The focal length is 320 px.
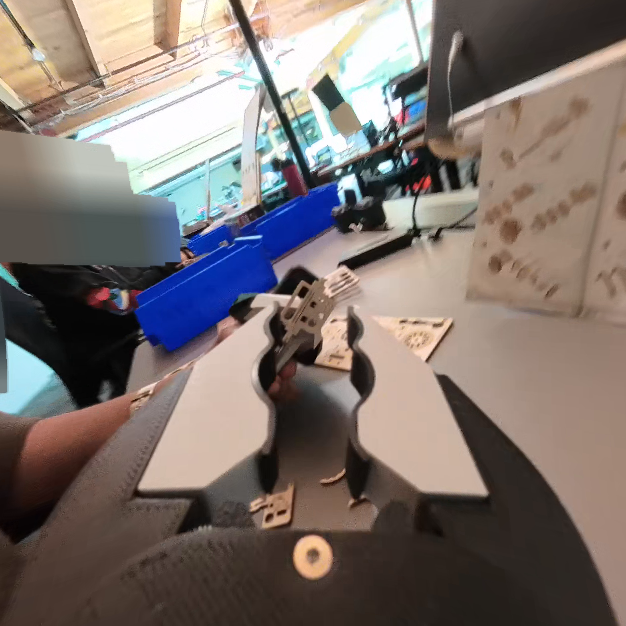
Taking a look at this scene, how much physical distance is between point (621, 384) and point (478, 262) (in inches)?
5.85

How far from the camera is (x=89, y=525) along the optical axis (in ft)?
0.180

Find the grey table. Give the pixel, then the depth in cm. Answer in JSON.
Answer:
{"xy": [513, 408], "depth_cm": 20.8}

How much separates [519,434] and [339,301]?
1.053 feet

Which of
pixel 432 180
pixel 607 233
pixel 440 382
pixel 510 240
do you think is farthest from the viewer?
pixel 432 180

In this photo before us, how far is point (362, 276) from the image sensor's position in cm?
53.3

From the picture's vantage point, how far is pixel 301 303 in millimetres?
181

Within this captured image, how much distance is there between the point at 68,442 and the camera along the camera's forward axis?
1.106 ft

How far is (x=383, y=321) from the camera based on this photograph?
0.372 m

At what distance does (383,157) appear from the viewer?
248.7cm

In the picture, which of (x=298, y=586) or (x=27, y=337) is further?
(x=27, y=337)

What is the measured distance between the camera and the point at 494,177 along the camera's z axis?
284mm

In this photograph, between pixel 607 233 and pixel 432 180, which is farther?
pixel 432 180

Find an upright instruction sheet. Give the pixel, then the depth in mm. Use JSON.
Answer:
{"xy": [595, 200], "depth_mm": 235}

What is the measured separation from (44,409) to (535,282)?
14.392ft

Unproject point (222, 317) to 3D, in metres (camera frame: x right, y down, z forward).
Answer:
(-0.185, 0.012, 0.666)

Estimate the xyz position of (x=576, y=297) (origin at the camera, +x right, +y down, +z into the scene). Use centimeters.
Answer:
(20.7, -1.1, 25.2)

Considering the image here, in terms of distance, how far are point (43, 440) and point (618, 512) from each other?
472mm

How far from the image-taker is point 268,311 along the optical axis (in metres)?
0.124

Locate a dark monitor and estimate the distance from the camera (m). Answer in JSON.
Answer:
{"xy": [554, 14], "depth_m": 0.263}
